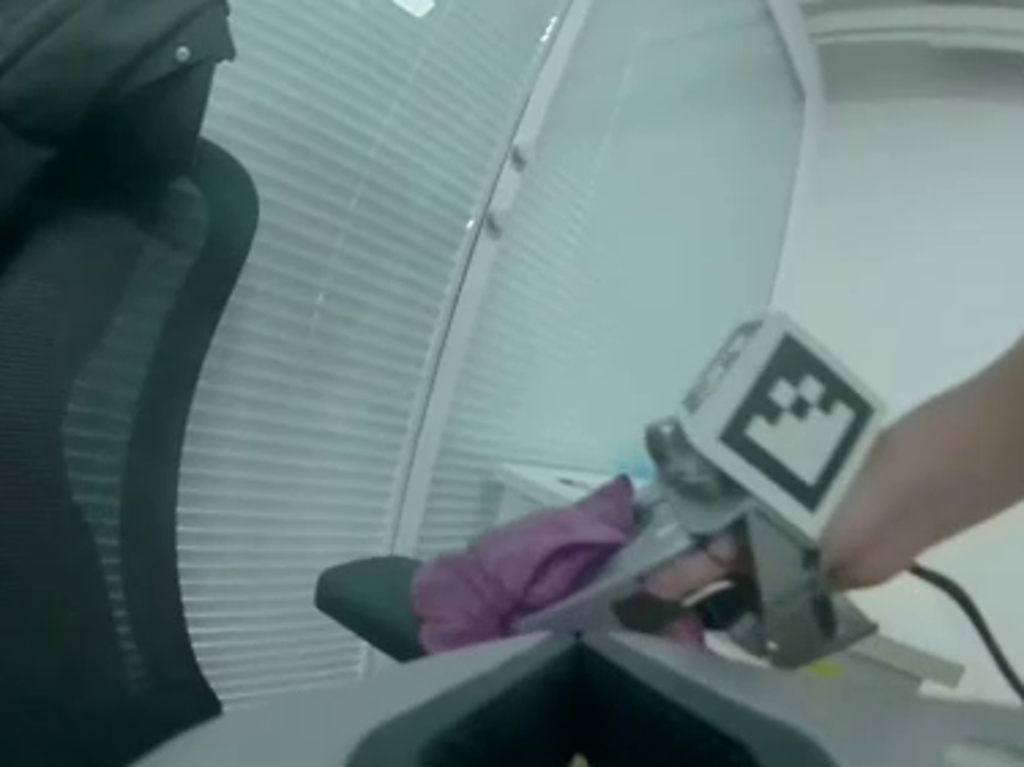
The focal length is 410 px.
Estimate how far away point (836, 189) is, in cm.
135.1
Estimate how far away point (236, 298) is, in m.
0.36
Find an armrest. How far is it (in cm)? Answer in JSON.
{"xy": [378, 599], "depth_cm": 20.8}
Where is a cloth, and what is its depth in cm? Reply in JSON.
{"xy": [531, 571], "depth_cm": 17.6}
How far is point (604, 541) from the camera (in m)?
0.19
